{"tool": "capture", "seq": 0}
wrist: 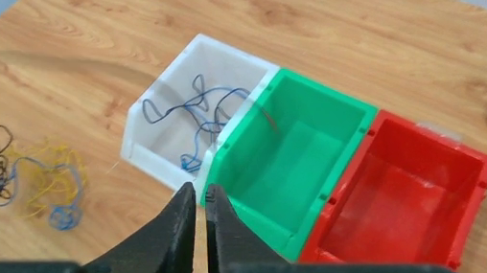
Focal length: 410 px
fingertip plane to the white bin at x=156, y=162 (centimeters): 21
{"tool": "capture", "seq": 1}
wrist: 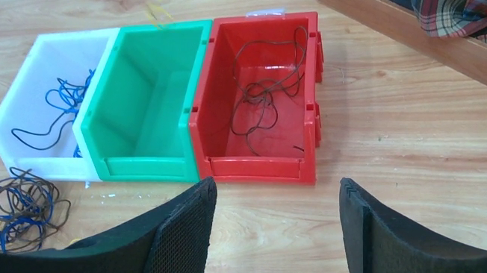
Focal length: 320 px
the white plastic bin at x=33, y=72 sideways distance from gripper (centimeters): left by 31
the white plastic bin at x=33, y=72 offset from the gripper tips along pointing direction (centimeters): 24
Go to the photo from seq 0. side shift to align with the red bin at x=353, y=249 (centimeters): right by 15
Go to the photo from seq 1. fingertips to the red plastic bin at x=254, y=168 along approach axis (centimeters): 11
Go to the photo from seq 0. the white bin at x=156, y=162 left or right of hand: left
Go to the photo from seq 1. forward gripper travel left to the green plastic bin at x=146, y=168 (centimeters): 12
